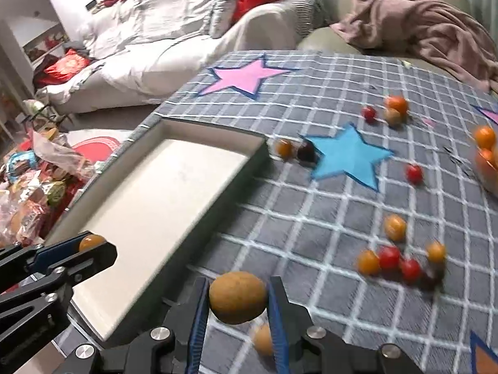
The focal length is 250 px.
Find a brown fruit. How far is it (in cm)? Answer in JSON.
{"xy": [237, 296], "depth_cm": 10.3}
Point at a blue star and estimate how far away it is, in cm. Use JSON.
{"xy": [346, 153], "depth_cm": 29.7}
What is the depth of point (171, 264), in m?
0.23
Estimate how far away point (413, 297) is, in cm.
18.2
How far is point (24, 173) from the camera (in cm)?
63.3
